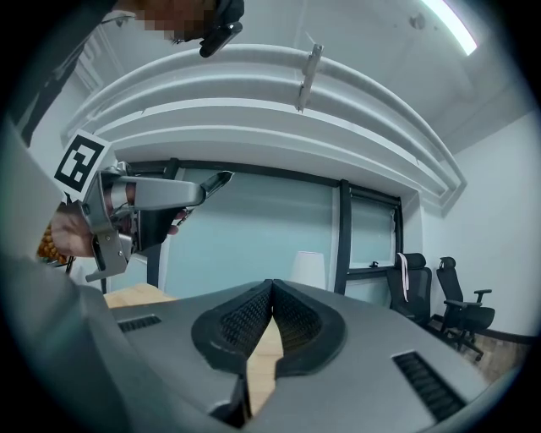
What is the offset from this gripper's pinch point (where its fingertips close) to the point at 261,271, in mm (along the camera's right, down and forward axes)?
(-80, 394, 886)

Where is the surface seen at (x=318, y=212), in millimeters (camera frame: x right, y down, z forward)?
(420, -41, 1126)

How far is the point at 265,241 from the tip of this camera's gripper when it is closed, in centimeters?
93.6

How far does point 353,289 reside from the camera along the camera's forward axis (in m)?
1.060

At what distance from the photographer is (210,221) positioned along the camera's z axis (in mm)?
1001

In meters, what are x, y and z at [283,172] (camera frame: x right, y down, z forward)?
(0.100, -0.392, 1.089)

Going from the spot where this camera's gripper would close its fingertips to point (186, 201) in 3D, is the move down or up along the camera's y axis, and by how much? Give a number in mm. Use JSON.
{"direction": "up", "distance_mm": 70}

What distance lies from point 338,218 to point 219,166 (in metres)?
1.186

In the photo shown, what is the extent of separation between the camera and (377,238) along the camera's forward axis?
116.6cm

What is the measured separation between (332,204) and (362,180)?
38.1 centimetres

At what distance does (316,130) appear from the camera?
32.98 inches

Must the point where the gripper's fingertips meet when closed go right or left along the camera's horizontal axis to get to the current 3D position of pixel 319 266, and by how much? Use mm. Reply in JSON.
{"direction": "right", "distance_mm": 189}

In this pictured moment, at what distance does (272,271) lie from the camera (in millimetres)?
1004

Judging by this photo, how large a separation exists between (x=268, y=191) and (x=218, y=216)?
473 millimetres

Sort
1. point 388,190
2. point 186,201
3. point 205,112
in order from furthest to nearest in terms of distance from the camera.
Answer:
point 388,190, point 205,112, point 186,201

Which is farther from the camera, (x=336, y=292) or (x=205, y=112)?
(x=336, y=292)

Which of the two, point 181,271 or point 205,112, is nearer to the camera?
point 205,112

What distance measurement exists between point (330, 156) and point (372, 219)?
0.887 metres

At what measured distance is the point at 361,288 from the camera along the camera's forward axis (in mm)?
1073

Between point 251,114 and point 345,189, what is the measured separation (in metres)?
1.026

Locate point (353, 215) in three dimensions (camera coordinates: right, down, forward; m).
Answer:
(0.817, -0.020, 1.153)

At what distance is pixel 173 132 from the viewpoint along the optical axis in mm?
747

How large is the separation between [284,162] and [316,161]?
0.255 metres

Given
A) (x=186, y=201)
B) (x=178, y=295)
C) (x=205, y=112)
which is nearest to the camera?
(x=186, y=201)

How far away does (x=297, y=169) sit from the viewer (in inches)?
41.70

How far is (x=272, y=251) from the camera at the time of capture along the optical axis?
1.026 m

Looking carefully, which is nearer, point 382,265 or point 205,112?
point 205,112
